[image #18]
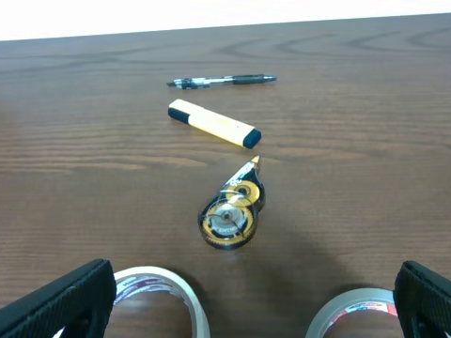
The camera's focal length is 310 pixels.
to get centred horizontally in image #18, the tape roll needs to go left.
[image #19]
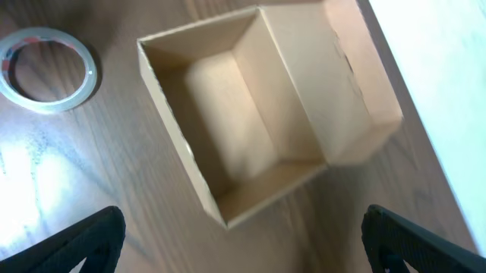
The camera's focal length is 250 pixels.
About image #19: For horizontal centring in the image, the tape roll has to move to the right.
